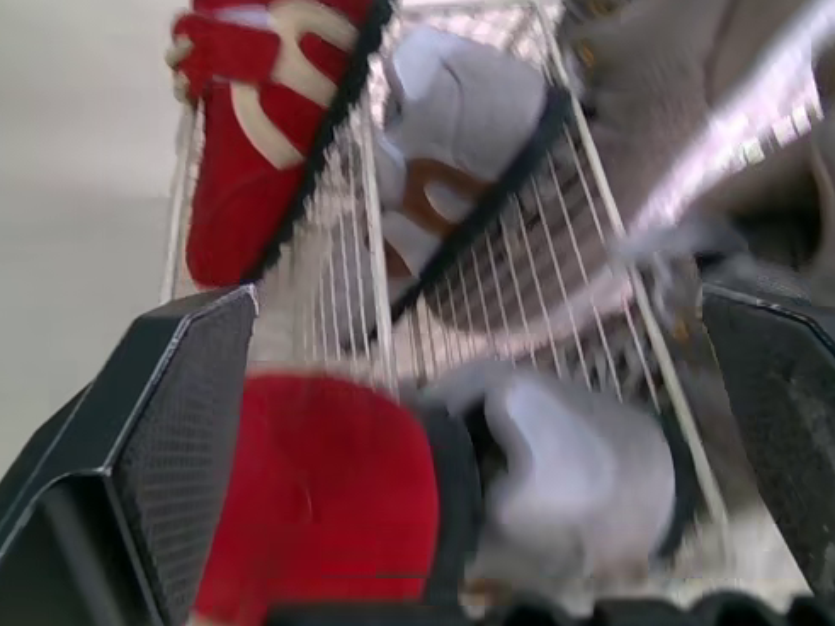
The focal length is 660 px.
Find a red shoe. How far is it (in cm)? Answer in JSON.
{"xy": [278, 39], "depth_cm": 23.2}
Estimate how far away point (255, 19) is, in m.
0.230
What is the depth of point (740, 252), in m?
0.167
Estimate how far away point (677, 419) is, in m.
0.173
